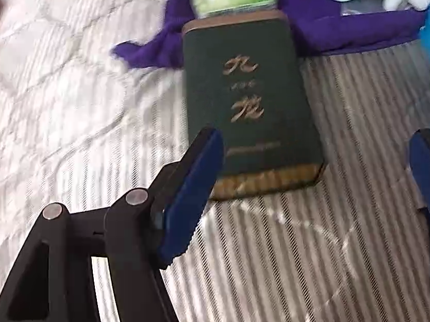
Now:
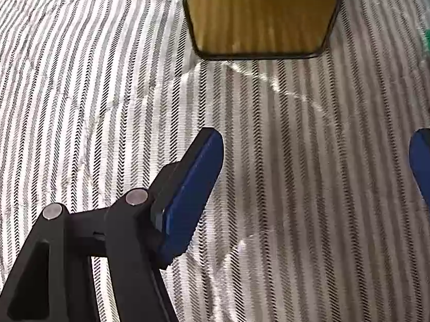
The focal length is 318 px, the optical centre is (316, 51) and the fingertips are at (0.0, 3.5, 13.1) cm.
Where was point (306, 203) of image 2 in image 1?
[321, 305]
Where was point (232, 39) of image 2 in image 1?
[237, 182]
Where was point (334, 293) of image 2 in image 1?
out of view
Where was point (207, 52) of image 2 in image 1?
[217, 196]
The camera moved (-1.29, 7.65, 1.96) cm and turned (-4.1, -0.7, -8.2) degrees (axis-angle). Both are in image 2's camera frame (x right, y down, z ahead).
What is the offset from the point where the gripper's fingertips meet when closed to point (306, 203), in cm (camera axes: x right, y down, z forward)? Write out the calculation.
In image 1: (321, 305)
Lens distortion: too large to triangulate
Depth ≈ 15.4 cm
Right of the camera ≈ -0.5 cm
Down from the camera ≈ 8.0 cm
From the fingertips = (right, down, depth) − fingertips = (-0.5, 8.0, 15.4) − (0.0, 3.5, 13.1) = (-0.5, 4.5, 2.3) cm
Would the fingertips close on that exact spot? no
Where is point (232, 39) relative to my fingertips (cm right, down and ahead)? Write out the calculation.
In image 1: (237, 182)
Lens distortion: too large to triangulate
Depth ≈ 17.4 cm
Right of the camera = (x − centre x) × depth / focal length = (232 − 316) × 17.4 / 318 = -4.6 cm
Down from the camera = (y − centre y) × depth / focal length = (39 − 51) × 17.4 / 318 = -0.7 cm
From the fingertips = (right, down, depth) − fingertips = (-4.6, -0.7, 17.4) − (0.0, 3.5, 13.1) = (-4.6, -4.2, 4.3) cm
Would the fingertips close on that exact spot? no
